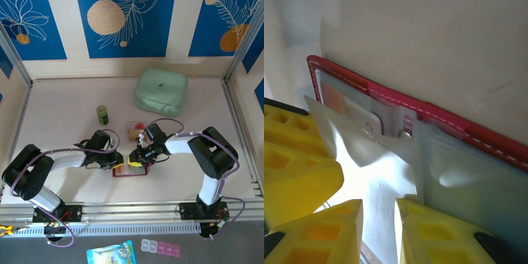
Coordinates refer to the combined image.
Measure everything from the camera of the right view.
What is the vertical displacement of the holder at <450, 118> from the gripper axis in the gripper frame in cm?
Roughly 4.9 centimetres up.
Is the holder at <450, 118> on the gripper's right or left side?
right
